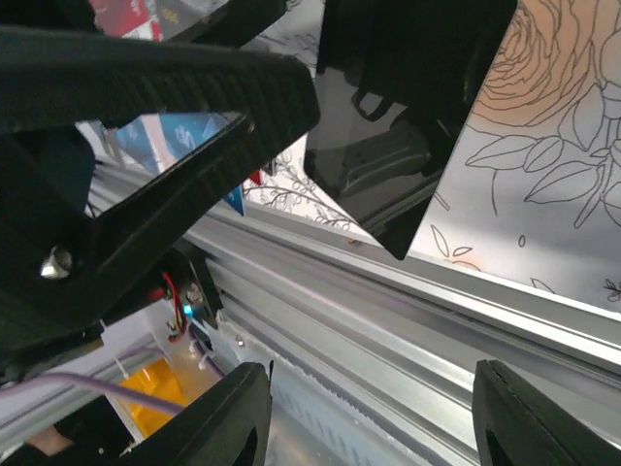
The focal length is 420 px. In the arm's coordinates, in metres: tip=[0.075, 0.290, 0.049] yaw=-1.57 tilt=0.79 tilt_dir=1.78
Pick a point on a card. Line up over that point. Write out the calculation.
Card: at (382, 165)
Going straight down, the gripper lands at: (486, 291)
Offset right in the picture: about -0.040 m
Offset up in the picture: about 0.028 m
Picture right, in the arm's axes = (cos(yaw), sin(yaw)) = (cos(-1.57), sin(-1.57)) = (0.001, -1.000)
Picture up, in the arm's axes = (-sin(yaw), cos(yaw)) = (1.000, 0.001)
Move = offset right * picture right + offset up * picture up = -0.040 * (0.001, -1.000) + 0.028 * (1.000, 0.001) = (0.028, 0.040) m
Goal = tip + move = (0.075, 0.290) + (0.028, 0.040) = (0.103, 0.330) m
Length of the move = sqrt(0.028^2 + 0.040^2) = 0.049 m
Lined up to begin with (within 0.02 m)? 0.049 >= 0.02, so no
